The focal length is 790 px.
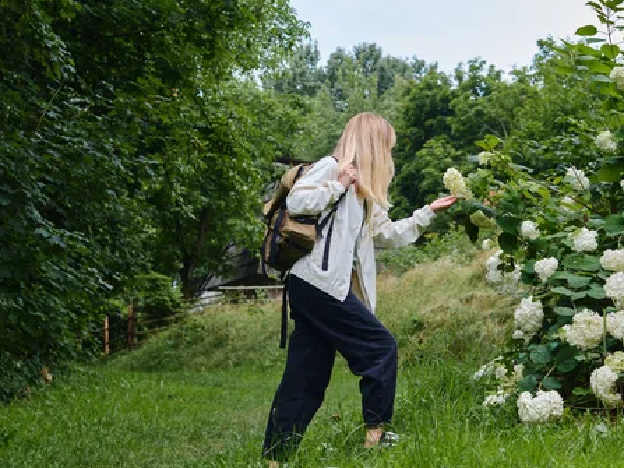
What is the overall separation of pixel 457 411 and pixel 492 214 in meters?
1.17

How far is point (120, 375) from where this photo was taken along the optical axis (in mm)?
12957

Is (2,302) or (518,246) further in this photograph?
(2,302)

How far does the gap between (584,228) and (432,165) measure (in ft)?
104

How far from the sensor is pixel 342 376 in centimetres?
1250

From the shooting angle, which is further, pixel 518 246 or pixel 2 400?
pixel 2 400

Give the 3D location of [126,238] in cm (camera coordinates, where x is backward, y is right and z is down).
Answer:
(-1135, -269, 6)

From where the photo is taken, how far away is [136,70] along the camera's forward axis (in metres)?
10.9

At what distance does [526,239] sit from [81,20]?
7.75 metres

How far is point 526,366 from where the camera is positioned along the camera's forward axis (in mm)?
4315

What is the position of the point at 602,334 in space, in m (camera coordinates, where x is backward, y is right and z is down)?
(-3.91, 1.42, 0.49)

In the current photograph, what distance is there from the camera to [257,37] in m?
18.7

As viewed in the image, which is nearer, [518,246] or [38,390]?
[518,246]

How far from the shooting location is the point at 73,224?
10026 mm

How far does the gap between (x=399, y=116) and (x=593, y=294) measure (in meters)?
40.1

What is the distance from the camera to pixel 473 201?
463cm

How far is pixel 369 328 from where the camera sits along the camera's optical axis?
13.4ft

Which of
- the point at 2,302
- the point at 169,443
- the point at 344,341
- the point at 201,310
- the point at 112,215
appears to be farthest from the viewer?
the point at 201,310

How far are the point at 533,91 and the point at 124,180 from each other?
26.3 metres

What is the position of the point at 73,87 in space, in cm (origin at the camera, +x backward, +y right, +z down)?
(-1027, -314, -193)

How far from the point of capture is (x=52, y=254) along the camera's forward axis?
8356mm

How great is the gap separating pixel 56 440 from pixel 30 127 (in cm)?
383

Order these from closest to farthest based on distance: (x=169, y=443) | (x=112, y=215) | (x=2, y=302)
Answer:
(x=169, y=443) < (x=2, y=302) < (x=112, y=215)
